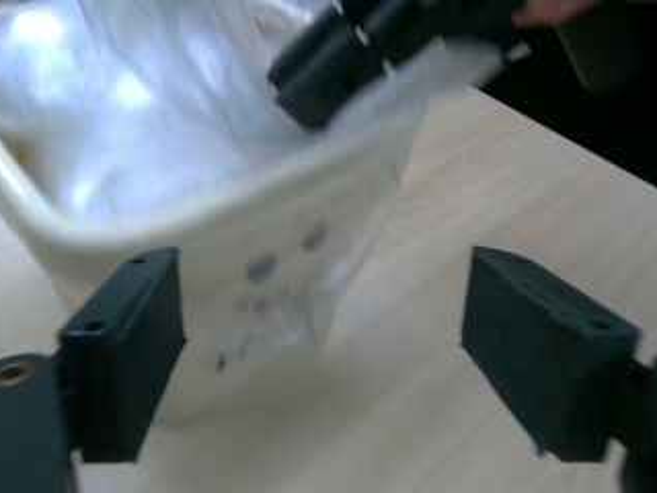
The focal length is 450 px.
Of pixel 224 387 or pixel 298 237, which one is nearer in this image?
pixel 298 237

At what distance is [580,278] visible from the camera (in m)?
0.343

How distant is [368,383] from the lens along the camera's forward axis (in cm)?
25.5

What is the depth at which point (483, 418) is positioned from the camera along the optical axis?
255 mm

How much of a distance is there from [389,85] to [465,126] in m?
0.325

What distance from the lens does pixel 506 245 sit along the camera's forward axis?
0.352 m

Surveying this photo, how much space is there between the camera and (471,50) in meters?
0.149

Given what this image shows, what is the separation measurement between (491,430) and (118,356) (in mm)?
237

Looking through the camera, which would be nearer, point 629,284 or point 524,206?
point 629,284

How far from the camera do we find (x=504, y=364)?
0.087 metres

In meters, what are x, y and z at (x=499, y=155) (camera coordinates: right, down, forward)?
(0.161, -0.087, 0.437)

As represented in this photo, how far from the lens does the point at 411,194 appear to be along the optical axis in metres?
0.373

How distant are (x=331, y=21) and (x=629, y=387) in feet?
0.531

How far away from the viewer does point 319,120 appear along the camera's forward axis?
179 millimetres

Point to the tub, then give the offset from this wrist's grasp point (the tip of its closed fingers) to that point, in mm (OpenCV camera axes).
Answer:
[194, 241], offset (-38, -8, 10)

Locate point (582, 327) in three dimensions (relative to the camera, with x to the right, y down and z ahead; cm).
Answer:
(3.8, 1.2, 7.0)

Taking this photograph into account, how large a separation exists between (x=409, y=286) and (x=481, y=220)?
0.335 feet
